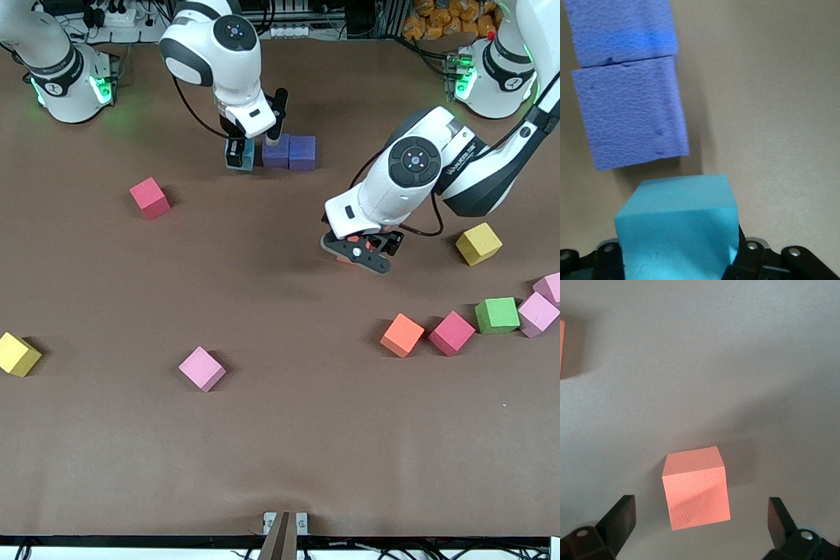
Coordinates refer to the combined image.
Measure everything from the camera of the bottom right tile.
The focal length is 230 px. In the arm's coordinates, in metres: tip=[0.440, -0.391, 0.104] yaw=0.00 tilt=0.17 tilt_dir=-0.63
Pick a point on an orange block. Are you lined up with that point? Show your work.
Orange block: pixel (697, 487)
Going straight down, the gripper lands at: (697, 478)
Gap right in the image ≈ -0.001 m
Gap up in the image ≈ -0.009 m
Image right, in the arm's axes = (cos(yaw), sin(yaw)) = (cos(0.00), sin(0.00)) = (1.000, 0.000)
Image up, in the arm's axes = (-sin(yaw), cos(yaw)) = (0.000, 1.000)
Move = gap right × image right + gap up × image up = -0.001 × (1.000, 0.000) + (-0.009) × (0.000, 1.000) = (-0.001, -0.009) m
Target = tip + move = (0.440, -0.391) + (-0.001, -0.009) = (0.439, -0.400) m
Distance to move = √((-0.001)² + (-0.009)²) = 0.009 m
Lined up (within 0.02 m)? 0.009 < 0.02, so yes
